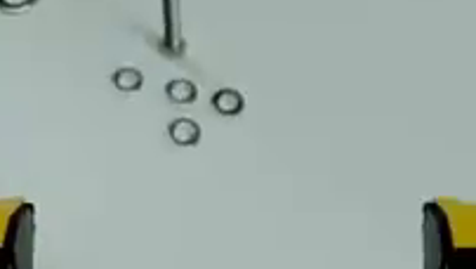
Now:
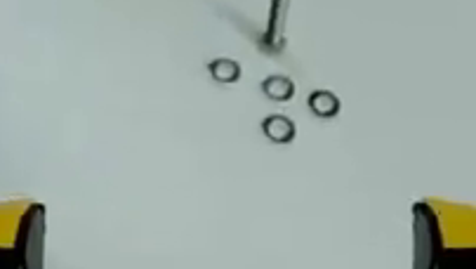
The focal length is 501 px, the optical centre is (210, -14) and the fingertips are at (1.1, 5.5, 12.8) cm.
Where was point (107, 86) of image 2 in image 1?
[17, 107]
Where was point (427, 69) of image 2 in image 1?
[335, 57]
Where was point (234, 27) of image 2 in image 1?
[137, 36]
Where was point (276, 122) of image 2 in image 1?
[181, 125]
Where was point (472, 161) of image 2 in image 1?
[395, 147]
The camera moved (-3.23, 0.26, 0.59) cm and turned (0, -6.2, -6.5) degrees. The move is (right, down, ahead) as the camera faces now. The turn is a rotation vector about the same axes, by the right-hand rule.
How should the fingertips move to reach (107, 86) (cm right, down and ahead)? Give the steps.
Match in image 1: (17, 107)
Lens distortion: too large to triangulate
Depth by eye: about 28.8 cm
Right of the camera: about -6.1 cm
Down from the camera: about 5.9 cm
Offset = (right, down, depth) - fingertips = (-6.1, 5.9, 28.8) - (1.1, 5.5, 12.8) = (-7.2, 0.4, 16.0) cm
Would closing now pinch that exact spot? no
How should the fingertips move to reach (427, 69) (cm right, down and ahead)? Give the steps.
Match in image 1: (335, 57)
Lens distortion: too large to triangulate
Depth by eye: about 29.9 cm
Right of the camera: about 14.0 cm
Down from the camera: about 5.4 cm
Offset = (right, down, depth) - fingertips = (14.0, 5.4, 29.9) - (1.1, 5.5, 12.8) = (12.9, -0.1, 17.1) cm
Would closing now pinch that exact spot? no
